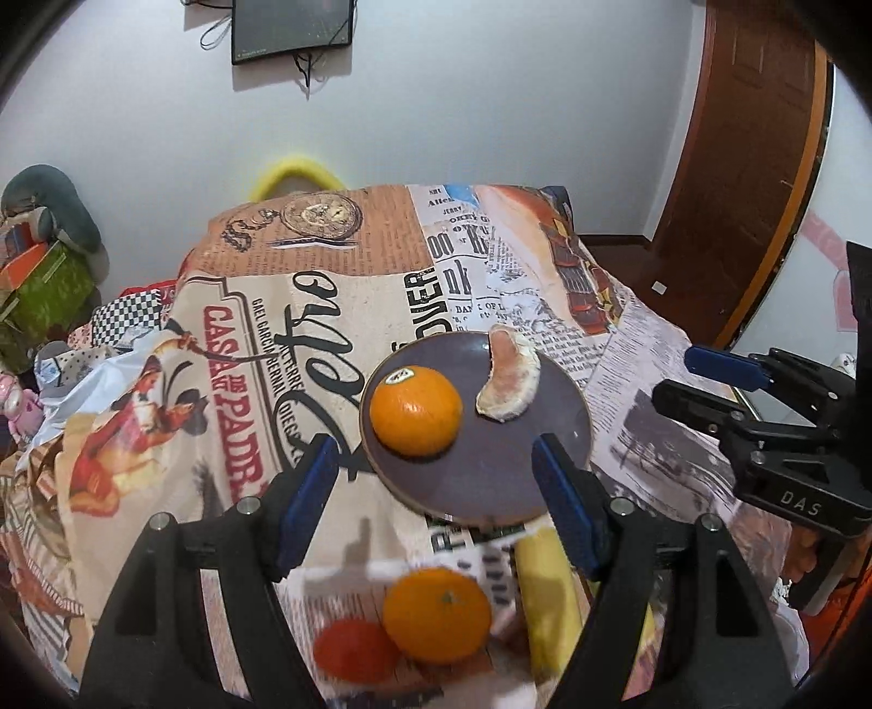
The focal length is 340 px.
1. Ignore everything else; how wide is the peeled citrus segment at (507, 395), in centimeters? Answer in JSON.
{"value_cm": 4.4}
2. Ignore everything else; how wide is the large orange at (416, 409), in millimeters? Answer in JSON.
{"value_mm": 66}
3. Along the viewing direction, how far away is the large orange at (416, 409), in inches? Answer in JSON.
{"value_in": 8.8}
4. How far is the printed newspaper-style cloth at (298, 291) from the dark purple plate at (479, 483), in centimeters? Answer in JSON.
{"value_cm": 29.2}
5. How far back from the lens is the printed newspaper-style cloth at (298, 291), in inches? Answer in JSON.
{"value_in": 14.6}
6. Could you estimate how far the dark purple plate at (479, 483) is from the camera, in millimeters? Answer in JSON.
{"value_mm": 237}
